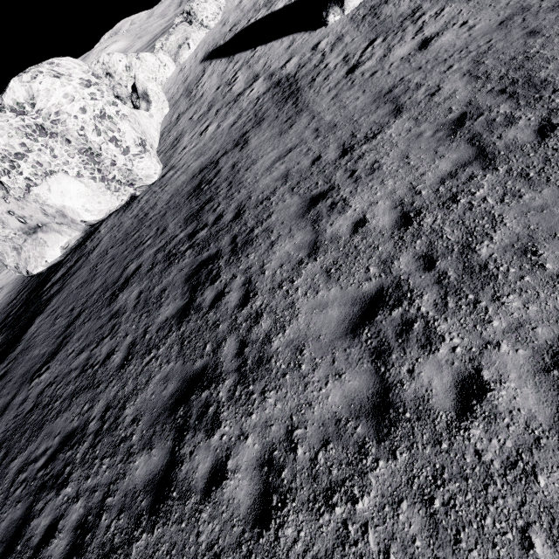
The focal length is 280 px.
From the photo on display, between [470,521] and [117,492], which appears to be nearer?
[470,521]

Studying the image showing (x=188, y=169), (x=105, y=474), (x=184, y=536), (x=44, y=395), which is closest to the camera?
(x=184, y=536)

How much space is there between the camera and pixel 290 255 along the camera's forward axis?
721 cm

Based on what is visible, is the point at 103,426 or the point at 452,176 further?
the point at 103,426

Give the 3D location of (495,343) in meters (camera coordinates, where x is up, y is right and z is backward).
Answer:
(-0.90, 3.02, -3.90)

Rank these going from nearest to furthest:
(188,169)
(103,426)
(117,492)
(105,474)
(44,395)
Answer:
(117,492)
(105,474)
(103,426)
(44,395)
(188,169)

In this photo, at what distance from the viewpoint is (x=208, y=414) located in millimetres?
5461

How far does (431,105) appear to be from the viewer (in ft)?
27.5

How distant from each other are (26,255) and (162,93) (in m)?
18.1

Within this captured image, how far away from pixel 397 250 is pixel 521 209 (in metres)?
2.12

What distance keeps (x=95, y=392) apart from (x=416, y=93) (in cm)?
1339

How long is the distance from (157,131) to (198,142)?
250 inches

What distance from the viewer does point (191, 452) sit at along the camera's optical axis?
202 inches

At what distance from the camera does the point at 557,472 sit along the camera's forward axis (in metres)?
2.94

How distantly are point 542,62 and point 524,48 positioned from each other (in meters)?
1.25

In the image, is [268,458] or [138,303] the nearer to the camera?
[268,458]

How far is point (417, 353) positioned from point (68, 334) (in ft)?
41.4

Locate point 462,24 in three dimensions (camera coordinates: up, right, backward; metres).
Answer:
(9.70, 6.97, -10.65)

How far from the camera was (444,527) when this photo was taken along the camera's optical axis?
122 inches

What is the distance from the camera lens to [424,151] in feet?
23.6

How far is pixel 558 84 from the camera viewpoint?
6434mm

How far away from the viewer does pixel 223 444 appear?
16.2 feet

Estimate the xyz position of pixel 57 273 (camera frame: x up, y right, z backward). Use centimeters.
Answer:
(37, -1460, -1836)
